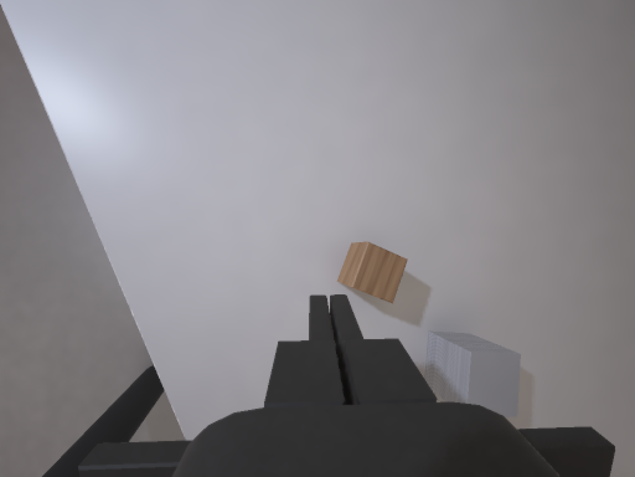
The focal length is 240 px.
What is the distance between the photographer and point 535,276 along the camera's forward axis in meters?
0.305

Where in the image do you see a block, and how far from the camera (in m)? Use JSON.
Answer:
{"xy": [473, 372], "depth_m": 0.211}

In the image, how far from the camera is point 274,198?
0.771ft

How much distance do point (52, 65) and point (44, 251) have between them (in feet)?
2.782

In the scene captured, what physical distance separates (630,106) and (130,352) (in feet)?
4.250

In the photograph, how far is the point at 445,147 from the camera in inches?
11.15

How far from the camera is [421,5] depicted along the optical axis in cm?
28.4

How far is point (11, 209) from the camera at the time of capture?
0.725 m

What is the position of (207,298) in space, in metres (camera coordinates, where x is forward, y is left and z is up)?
(0.217, 0.100, -0.055)

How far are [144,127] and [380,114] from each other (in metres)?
0.233

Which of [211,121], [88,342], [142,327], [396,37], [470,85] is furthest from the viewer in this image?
[88,342]

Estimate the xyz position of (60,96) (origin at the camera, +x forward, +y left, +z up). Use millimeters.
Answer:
(199, 215, 118)

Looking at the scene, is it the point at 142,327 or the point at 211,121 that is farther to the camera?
the point at 211,121

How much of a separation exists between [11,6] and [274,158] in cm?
23.7

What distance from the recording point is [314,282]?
0.240 m

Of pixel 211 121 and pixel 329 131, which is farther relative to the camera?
pixel 329 131

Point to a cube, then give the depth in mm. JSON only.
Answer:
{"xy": [372, 270], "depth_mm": 209}

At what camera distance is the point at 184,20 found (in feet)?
0.733

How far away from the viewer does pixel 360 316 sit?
0.249 meters
